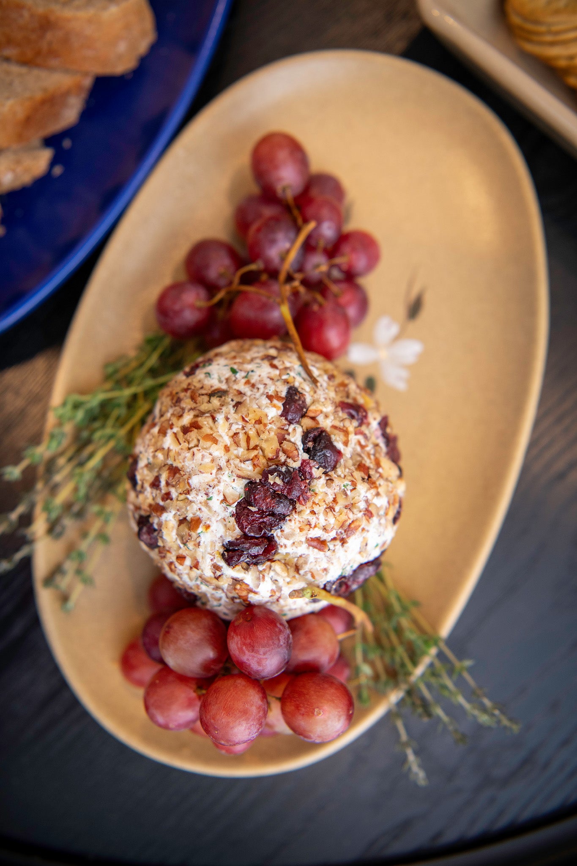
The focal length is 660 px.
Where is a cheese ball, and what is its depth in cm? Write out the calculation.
Pixel: (266, 480)
Edge pixels: (143, 430), (393, 532)
Apparent size = √((393 − 143)² + (532 − 430)²) = 270 px
True size ≈ 9.4 cm
Depth = focal length × true size ÷ apparent size = 660 × 9.4 ÷ 270 = 23.0 cm
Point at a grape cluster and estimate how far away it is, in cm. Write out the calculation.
Pixel: (239, 672)
Edge pixels: (124, 653), (348, 691)
Apparent size = √((348 − 124)² + (691 − 653)²) = 227 px
True size ≈ 8.3 cm
Depth = focal length × true size ÷ apparent size = 660 × 8.3 ÷ 227 = 24.1 cm
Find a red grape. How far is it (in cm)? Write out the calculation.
Pixel: (233, 709)
Edge pixels: (218, 742), (249, 677)
Apparent size = √((249 − 218)² + (742 − 677)²) = 72 px
True size ≈ 2.4 cm
Depth = focal length × true size ÷ apparent size = 660 × 2.4 ÷ 72 = 22.0 cm
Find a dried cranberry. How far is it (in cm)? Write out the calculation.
Pixel: (249, 550)
Edge pixels: (222, 554), (276, 546)
Apparent size = √((276 − 222)² + (554 − 546)²) = 55 px
True size ≈ 1.8 cm
Depth = focal length × true size ÷ apparent size = 660 × 1.8 ÷ 55 = 21.6 cm
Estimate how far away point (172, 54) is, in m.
0.334
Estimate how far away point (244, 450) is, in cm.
22.5
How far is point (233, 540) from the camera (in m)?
0.223
